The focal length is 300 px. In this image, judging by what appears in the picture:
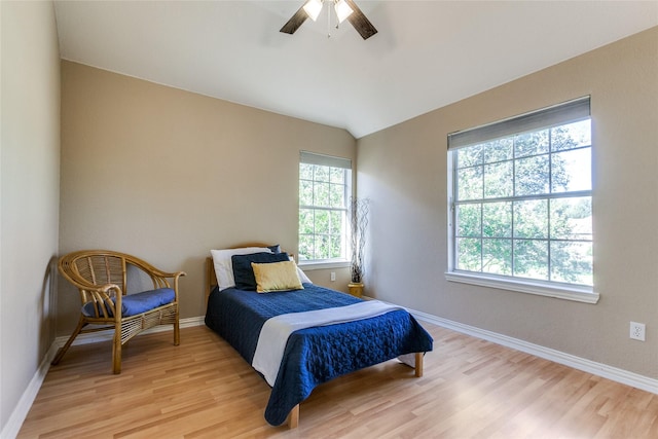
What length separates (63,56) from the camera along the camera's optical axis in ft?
8.90

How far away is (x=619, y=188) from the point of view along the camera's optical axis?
223 centimetres

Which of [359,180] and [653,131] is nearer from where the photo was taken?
[653,131]

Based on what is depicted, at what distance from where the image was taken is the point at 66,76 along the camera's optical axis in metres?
2.74

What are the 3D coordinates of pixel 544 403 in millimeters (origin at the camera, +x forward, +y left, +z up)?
(1911, -1370, -1170)

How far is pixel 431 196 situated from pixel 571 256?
4.64 ft

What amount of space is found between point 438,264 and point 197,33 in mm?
3330

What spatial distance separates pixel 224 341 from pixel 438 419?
1.98 metres

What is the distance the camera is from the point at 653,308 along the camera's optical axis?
6.81ft

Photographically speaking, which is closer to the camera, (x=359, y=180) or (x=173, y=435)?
(x=173, y=435)

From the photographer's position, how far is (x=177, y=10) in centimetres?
247

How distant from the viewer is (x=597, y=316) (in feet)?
7.58

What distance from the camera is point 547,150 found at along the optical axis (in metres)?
2.65

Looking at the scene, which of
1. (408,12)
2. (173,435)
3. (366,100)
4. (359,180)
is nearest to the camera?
(173,435)

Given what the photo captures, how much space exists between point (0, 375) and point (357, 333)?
1786mm

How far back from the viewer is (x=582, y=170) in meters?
2.45

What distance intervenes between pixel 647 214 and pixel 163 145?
419cm

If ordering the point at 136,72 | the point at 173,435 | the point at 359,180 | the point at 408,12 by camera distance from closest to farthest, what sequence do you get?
1. the point at 173,435
2. the point at 408,12
3. the point at 136,72
4. the point at 359,180

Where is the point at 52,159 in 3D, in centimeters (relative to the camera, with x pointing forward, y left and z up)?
(239, 220, 48)

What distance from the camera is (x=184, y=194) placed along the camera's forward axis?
3.28 meters

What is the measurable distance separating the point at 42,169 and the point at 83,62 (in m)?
1.39

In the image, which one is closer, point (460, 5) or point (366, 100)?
point (460, 5)

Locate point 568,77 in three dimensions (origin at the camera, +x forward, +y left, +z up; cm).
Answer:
(248, -198, 117)
